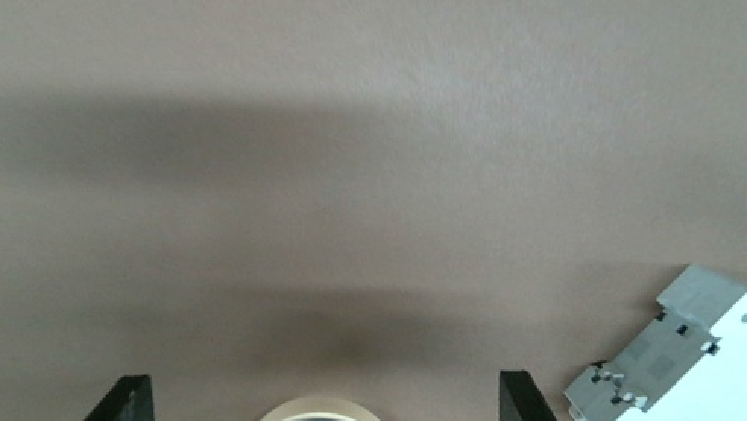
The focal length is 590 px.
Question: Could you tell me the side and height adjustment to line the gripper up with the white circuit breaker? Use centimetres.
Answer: right: 12.6 cm, down: 2.0 cm

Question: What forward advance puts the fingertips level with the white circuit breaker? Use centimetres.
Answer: 2.9 cm

